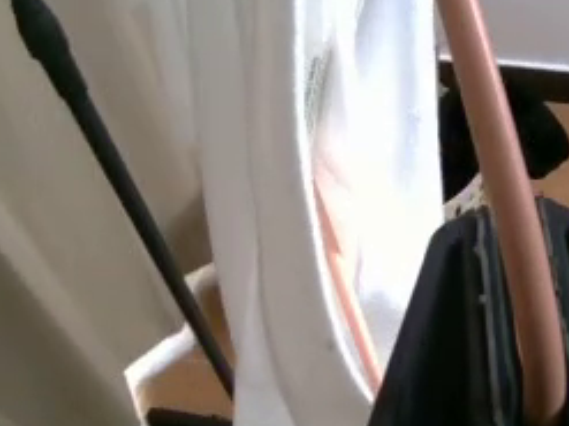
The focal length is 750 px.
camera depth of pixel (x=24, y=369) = 1095 millimetres
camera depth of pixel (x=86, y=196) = 1149 millimetres
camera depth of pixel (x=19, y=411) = 1133 millimetres
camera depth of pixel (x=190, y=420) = 1306 millimetres
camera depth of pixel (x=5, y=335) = 1041 millimetres
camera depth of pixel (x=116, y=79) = 1173 millimetres
